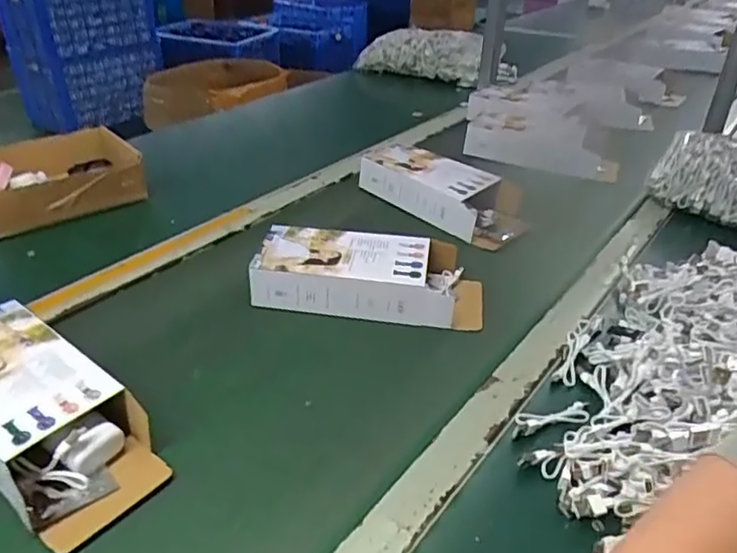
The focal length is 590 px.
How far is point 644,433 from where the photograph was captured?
43.6 centimetres

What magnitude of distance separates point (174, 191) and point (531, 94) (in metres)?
0.95

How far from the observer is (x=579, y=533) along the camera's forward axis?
0.43 metres

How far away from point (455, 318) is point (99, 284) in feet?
1.32

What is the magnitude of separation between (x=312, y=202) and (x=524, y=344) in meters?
0.40

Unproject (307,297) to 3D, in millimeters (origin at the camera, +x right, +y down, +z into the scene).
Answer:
(-65, 23, 643)

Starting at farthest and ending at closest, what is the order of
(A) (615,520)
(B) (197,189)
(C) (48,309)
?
(B) (197,189), (C) (48,309), (A) (615,520)

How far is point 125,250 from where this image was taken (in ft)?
3.01

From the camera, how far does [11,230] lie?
81.4cm

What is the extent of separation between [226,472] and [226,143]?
1127 millimetres

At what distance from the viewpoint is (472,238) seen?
0.79 meters

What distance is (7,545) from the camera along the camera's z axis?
0.42 metres

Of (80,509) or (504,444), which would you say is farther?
(504,444)

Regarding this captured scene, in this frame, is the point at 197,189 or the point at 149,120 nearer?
the point at 197,189

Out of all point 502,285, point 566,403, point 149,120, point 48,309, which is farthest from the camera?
point 149,120

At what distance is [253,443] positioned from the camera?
51.3 cm

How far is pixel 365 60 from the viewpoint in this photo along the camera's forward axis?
1473 mm

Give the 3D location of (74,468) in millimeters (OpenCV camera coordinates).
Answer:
(-225, 147, 456)

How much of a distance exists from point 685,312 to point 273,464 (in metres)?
0.42

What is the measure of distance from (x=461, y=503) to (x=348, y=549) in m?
0.09

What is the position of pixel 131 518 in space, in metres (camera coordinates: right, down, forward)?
(-0.176, 0.180, 0.443)

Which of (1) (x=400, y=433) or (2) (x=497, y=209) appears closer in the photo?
(1) (x=400, y=433)

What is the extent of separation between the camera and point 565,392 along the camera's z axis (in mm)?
550
